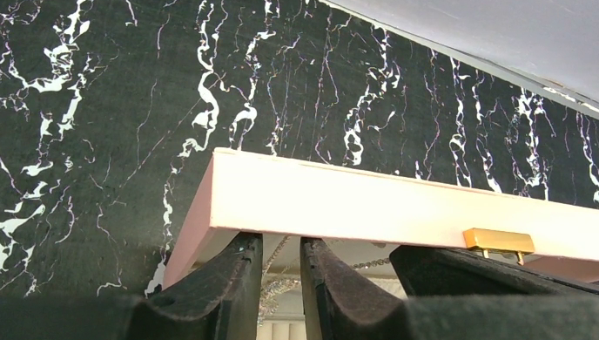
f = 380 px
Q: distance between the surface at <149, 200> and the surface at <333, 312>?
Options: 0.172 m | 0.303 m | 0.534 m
0.303 m
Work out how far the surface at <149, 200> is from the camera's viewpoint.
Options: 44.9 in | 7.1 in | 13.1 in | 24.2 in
13.1 in
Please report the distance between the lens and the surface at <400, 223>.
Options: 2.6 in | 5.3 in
5.3 in
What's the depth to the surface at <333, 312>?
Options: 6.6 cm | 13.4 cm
6.6 cm
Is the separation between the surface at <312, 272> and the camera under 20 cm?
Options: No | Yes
Yes
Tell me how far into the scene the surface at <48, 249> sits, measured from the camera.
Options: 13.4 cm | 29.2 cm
29.2 cm
